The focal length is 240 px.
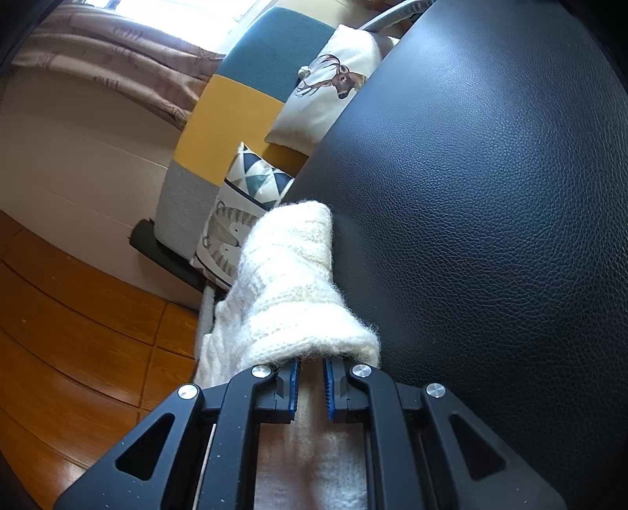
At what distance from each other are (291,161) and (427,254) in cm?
71.0

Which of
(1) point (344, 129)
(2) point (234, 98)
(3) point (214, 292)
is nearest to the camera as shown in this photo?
(1) point (344, 129)

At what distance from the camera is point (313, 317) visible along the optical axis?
0.104m

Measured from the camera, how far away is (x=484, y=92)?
95mm

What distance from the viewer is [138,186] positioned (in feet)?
3.168

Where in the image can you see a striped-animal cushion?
(236,224)

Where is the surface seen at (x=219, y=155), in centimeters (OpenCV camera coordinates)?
(-32.1, -37.9, 76.0)

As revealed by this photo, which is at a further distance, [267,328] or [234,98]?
[234,98]

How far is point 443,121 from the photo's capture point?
0.400 feet

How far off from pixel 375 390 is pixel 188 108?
112.8 cm

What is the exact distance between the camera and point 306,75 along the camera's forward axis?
58.4cm

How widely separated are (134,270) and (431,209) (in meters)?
1.566

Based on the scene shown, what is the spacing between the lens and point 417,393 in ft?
0.238

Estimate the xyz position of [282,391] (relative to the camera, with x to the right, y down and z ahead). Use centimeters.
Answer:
(-0.9, 4.6, 7.7)

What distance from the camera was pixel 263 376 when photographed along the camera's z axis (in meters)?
0.080

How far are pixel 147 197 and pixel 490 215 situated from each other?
4.372ft

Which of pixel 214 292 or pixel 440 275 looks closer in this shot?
pixel 440 275

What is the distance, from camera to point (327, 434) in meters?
0.093

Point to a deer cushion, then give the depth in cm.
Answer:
(334, 82), 52.9 cm
